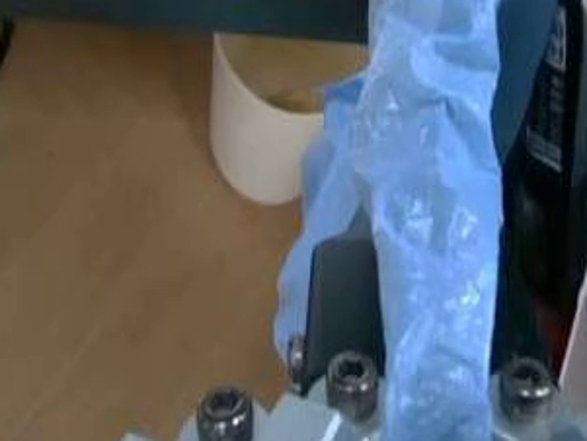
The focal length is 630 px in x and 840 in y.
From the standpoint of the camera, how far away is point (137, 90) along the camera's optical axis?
3.424 ft

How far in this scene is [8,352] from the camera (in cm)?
87.5

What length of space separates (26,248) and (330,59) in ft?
1.59

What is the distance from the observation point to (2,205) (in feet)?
3.08

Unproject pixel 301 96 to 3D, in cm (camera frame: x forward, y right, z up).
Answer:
(102.9, 1.5, 15.1)

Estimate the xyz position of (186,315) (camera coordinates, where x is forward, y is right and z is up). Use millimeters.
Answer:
(942, -154, -103)

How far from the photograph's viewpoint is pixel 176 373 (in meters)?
0.91

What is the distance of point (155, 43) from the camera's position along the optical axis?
3.545 feet

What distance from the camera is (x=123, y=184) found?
0.99m

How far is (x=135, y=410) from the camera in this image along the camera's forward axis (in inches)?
34.72

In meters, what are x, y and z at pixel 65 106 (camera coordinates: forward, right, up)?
(1.008, -0.349, 0.132)

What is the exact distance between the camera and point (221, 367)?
925mm

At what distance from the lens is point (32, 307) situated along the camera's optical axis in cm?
90.0
